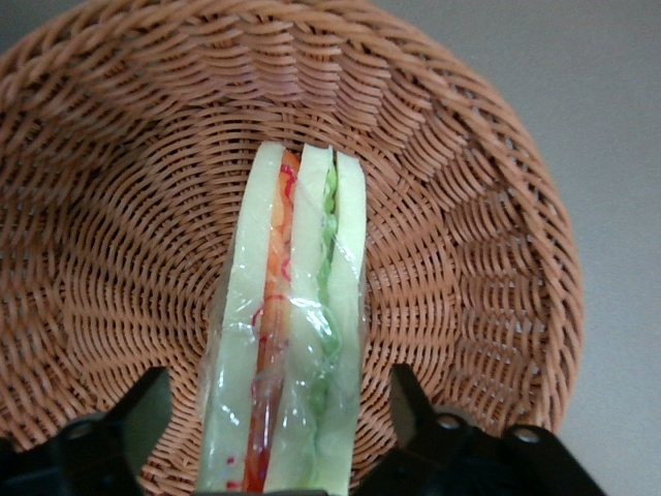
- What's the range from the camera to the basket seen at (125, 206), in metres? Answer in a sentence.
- The estimated depth of the basket seen at (125, 206) from the camera is 0.205 metres.
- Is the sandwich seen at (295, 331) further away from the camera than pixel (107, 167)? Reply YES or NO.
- NO
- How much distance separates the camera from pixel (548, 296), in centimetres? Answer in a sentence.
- Pixel (548, 296) appears at a camera distance of 16.5 centimetres.
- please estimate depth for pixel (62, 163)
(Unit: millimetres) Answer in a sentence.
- The range from the camera to pixel (62, 163) is 189 millimetres.
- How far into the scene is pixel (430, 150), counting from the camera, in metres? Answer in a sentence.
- Looking through the camera, pixel (430, 150) is about 0.176 metres away.
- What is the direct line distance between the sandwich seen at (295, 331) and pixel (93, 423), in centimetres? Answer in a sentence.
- The distance from the sandwich seen at (295, 331) to pixel (93, 423) is 6.1 centimetres.
